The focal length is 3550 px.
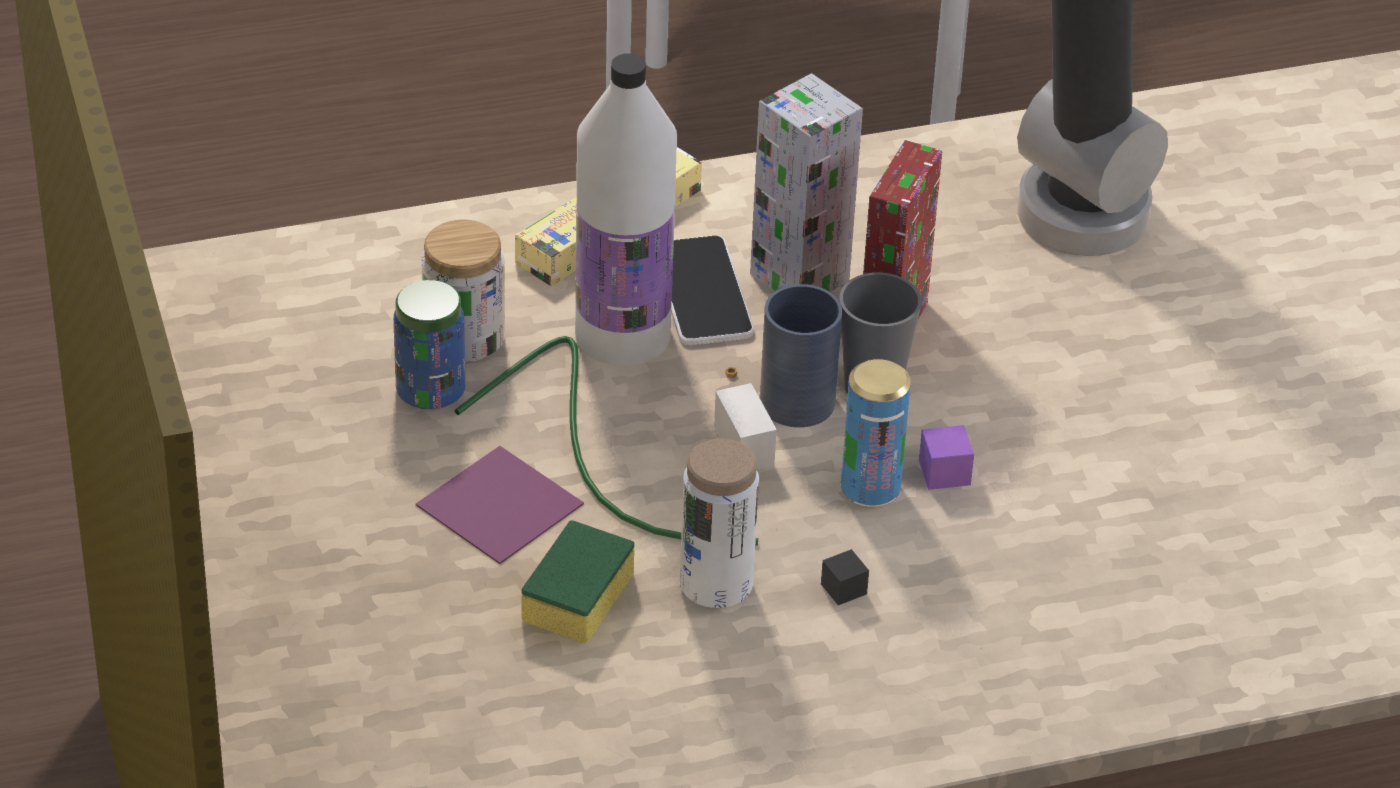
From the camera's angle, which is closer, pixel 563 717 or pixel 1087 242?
pixel 563 717

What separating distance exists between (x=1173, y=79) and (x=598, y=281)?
160.7 cm

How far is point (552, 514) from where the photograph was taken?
3.097 m

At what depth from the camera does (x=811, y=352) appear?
313.3cm

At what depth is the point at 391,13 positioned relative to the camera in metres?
4.652

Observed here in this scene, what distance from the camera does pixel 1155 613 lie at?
119.43 inches

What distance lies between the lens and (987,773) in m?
2.893

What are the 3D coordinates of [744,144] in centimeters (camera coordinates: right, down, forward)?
(5.6, -31.4, 447.1)

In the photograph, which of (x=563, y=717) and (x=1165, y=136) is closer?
(x=563, y=717)

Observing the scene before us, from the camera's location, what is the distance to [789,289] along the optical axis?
3.166 metres

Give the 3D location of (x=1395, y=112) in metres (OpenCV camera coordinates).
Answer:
(0.697, -0.282, 3.563)

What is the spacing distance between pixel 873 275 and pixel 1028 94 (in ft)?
4.693

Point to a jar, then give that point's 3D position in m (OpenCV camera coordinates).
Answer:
[473,277], at (-0.202, -0.104, 3.176)

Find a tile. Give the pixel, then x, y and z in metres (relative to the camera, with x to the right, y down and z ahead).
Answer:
(499, 504), at (-0.175, 0.097, 3.104)

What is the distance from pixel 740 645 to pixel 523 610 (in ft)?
0.607

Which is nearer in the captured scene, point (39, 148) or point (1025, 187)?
point (39, 148)

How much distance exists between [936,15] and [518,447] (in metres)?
1.687

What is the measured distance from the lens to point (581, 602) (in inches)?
116.84

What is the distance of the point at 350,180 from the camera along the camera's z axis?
4393 mm
